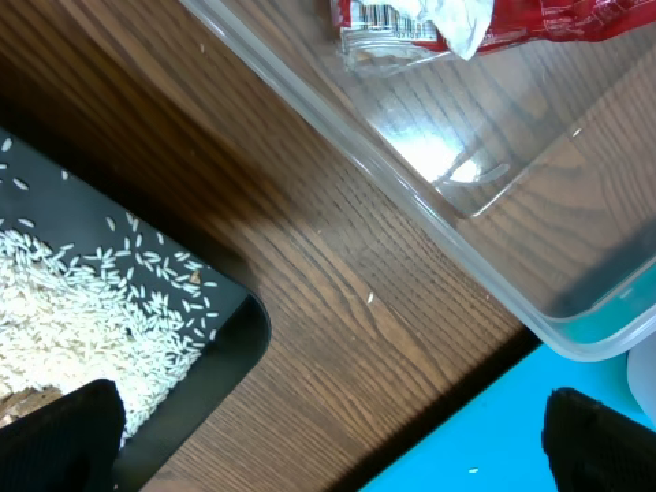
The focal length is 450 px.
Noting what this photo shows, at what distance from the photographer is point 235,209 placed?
205 millimetres

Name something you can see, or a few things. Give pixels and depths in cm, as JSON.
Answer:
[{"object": "red wrapper", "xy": [513, 21], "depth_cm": 15.9}, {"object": "black tray", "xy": [224, 340], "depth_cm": 22.0}]

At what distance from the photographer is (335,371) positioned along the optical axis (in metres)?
0.24

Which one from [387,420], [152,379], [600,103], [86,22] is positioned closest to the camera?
[86,22]

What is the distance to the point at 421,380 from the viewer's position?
255 millimetres

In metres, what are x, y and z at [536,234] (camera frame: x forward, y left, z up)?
(0.229, -0.109, 0.006)

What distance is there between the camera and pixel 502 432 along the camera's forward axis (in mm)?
273

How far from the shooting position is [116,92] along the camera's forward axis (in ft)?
0.59

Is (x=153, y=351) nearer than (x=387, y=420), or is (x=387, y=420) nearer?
(x=153, y=351)

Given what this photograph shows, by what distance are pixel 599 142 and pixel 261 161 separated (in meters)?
0.16

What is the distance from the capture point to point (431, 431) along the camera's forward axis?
0.27 meters

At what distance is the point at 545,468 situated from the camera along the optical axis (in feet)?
0.95

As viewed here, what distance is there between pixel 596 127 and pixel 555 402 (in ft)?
0.56

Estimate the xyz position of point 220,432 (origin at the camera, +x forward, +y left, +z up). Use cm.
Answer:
(25.2, 6.1, -10.6)

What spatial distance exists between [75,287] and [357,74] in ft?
0.52

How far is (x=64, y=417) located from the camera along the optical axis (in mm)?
76

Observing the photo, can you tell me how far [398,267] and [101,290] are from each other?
14.2 centimetres

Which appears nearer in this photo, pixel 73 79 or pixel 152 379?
pixel 73 79
